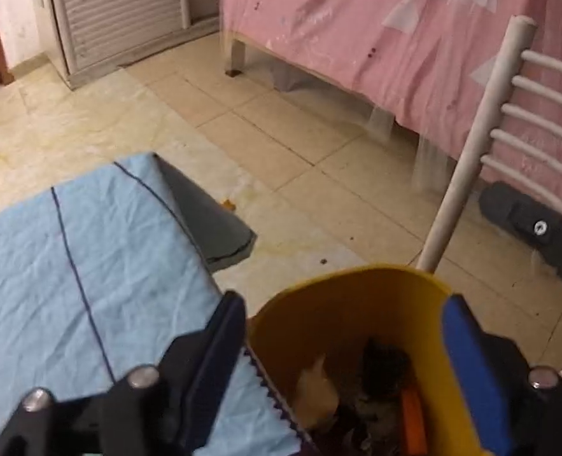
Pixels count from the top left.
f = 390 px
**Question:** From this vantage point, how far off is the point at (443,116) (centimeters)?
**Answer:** Looks like 109 centimeters.

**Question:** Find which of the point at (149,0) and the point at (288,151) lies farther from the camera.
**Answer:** The point at (149,0), by depth.

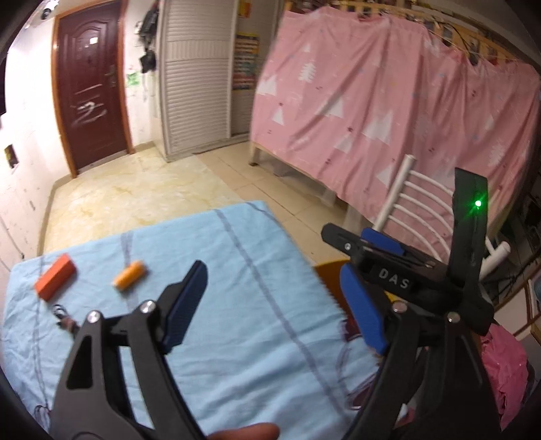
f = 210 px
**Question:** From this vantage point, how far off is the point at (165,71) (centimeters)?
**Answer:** Looks like 134 centimeters.

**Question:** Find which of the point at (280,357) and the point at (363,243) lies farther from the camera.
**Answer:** The point at (280,357), by depth.

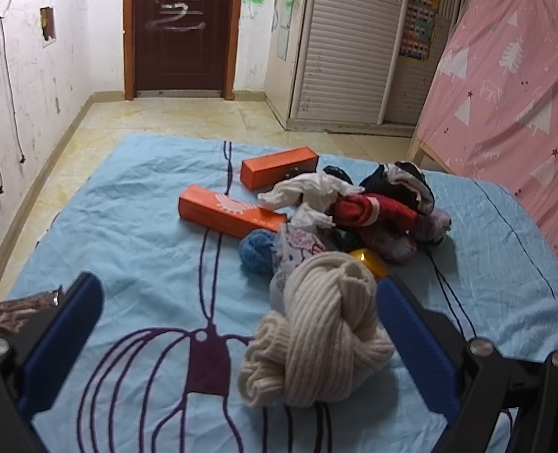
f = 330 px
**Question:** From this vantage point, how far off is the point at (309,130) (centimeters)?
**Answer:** Looks like 234 centimeters.

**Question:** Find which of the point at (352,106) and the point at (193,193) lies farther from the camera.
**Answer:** The point at (352,106), by depth.

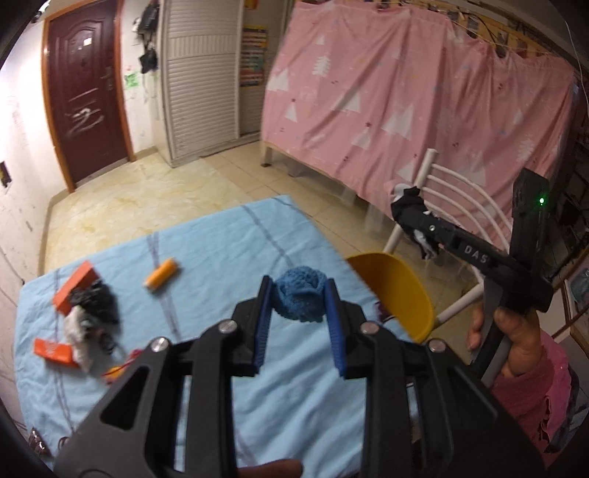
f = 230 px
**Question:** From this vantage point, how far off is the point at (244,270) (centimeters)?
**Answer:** Looks like 28 centimeters.

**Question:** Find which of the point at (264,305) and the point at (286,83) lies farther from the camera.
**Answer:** The point at (286,83), by depth.

